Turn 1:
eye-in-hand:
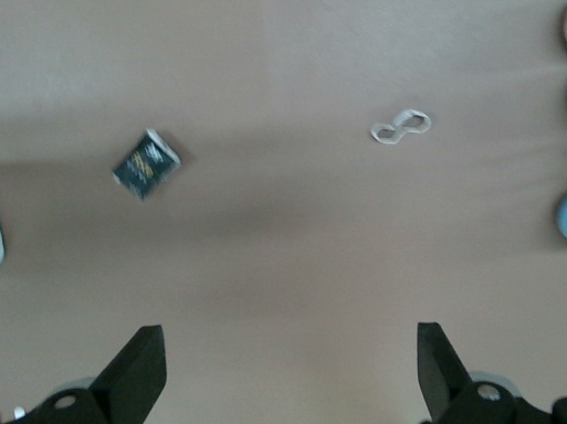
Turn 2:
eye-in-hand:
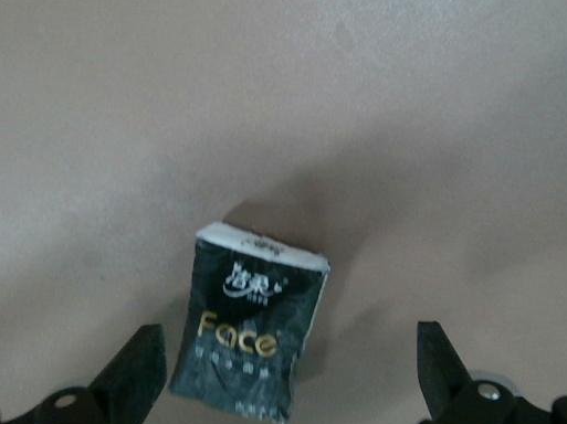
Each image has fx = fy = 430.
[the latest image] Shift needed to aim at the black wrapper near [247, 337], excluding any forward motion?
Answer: 1.7 centimetres left, 0.3 centimetres down
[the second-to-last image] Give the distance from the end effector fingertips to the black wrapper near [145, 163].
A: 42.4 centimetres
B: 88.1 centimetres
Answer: A
